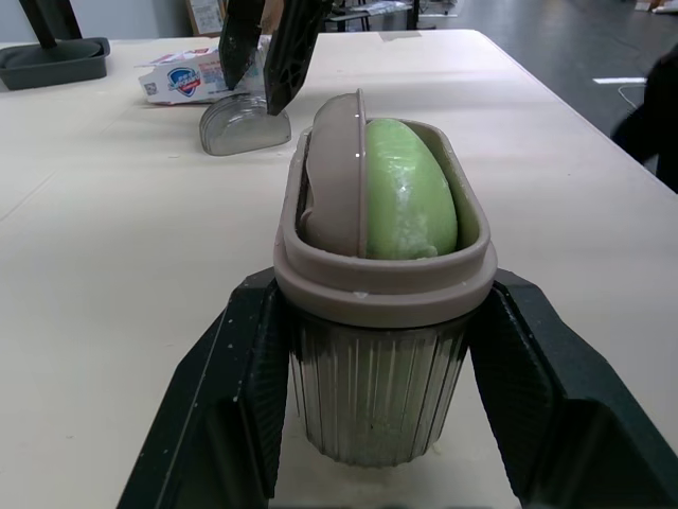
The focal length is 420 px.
Could you estimate how far the soap case near (x=376, y=393) is from the camera (m)?
Maybe 0.083 metres.
how far away is the green soap near (x=408, y=191) from the camera in this shot
(Unit: m)
It's roughly 0.076 metres from the lens.
How far does the camera sit from the soap pack near (x=181, y=77) (m)?
Somewhere near 0.349 metres.
Which is at a greater distance from the camera, the spot at pixel (x=262, y=438) or the spot at pixel (x=228, y=133)?
My answer is the spot at pixel (x=228, y=133).
